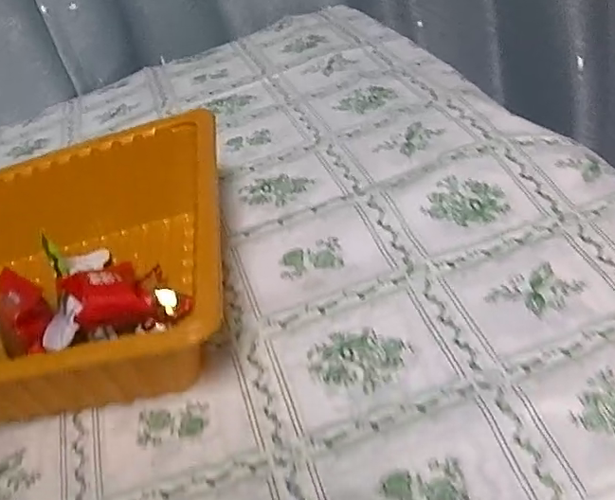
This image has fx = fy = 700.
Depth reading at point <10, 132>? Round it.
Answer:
about 74 cm
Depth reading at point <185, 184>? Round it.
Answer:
about 47 cm
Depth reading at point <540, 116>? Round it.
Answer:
about 100 cm
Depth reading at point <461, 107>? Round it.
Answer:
about 52 cm
